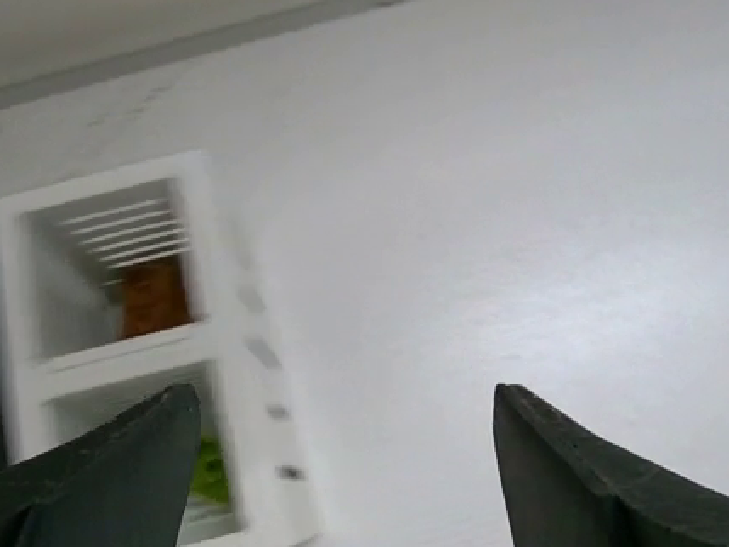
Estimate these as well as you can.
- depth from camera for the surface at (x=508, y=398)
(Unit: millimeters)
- 132 mm
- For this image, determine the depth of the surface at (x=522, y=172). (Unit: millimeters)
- 454 mm
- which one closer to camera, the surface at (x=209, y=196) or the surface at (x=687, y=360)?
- The surface at (x=209, y=196)
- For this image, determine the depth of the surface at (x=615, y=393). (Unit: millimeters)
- 403 mm
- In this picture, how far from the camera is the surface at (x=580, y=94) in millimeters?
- 472 mm
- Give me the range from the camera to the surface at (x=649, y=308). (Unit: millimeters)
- 420 mm
